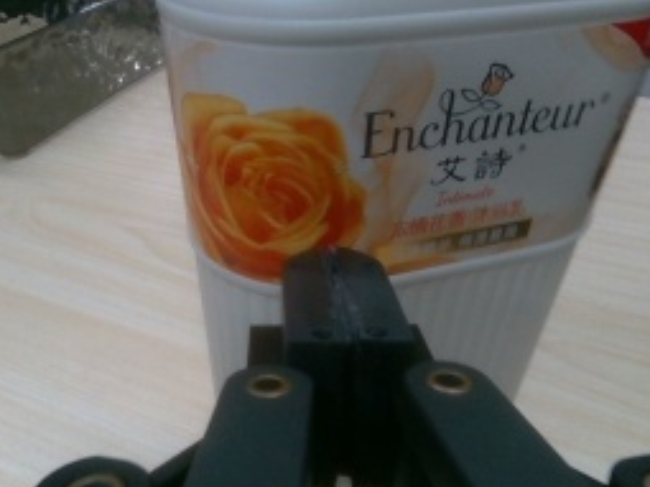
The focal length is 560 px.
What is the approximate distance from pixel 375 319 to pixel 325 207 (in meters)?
0.025

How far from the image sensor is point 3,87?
0.356 metres

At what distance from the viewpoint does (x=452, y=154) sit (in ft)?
0.394

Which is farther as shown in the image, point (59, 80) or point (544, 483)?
point (59, 80)

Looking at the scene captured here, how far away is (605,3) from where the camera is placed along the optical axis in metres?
0.089

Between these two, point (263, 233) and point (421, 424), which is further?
point (263, 233)

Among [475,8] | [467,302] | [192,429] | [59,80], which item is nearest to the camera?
[475,8]

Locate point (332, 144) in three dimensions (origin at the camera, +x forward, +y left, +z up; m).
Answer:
(0.112, -0.001, 0.020)

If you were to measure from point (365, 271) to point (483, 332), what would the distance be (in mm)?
67

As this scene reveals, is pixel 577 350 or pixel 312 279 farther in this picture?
pixel 577 350

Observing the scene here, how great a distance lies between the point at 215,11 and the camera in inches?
3.16

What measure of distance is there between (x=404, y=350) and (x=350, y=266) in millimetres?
25

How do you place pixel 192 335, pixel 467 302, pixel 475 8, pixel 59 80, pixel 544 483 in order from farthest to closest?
1. pixel 59 80
2. pixel 192 335
3. pixel 467 302
4. pixel 475 8
5. pixel 544 483

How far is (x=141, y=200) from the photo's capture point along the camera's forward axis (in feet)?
1.131

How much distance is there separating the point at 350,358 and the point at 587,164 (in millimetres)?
74

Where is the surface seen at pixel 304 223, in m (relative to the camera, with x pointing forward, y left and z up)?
(0.098, 0.004, 0.004)

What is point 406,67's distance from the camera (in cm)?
9.4

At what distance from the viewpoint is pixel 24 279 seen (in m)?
0.279

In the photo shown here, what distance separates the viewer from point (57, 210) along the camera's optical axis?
13.04 inches

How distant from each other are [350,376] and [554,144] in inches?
3.06

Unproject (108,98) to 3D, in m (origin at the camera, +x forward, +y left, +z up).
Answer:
(0.462, 0.186, 0.124)

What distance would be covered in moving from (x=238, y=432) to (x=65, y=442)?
182 mm

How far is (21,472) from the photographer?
196 mm
